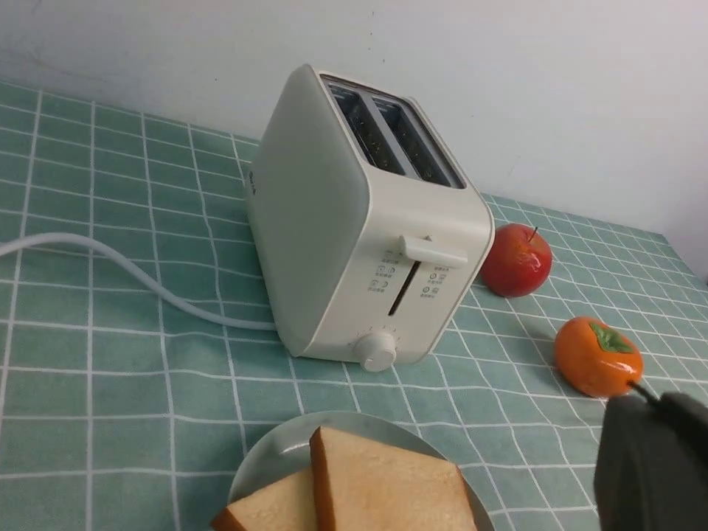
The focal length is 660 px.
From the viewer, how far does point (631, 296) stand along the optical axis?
0.880 meters

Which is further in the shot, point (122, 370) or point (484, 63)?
point (484, 63)

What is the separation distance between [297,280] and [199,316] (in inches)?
3.12

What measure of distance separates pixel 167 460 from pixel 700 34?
0.814m

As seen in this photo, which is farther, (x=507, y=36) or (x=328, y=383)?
(x=507, y=36)

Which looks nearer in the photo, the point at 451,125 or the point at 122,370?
the point at 122,370

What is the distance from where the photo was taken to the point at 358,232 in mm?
431

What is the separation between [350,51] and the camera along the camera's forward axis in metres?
0.743

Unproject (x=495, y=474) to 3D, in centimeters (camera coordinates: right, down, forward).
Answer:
(11.2, 16.6, 52.1)

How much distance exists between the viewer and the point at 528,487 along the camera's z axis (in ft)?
1.727

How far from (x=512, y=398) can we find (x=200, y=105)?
0.446 m

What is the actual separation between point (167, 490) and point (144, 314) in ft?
0.456

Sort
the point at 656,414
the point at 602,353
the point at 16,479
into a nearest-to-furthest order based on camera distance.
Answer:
the point at 656,414
the point at 16,479
the point at 602,353

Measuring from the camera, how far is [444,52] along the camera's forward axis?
0.774 meters

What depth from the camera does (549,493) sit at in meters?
0.532

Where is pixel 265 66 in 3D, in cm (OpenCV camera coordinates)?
(-9.4, -21.3, 72.2)

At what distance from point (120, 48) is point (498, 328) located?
0.468m

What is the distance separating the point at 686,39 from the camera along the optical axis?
836mm

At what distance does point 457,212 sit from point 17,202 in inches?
12.76

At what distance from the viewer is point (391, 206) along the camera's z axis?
1.402 ft

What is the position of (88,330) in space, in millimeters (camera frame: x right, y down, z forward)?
(-174, 43, 448)

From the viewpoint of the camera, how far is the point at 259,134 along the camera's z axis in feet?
2.532

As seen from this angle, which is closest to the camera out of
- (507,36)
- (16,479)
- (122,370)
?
(16,479)
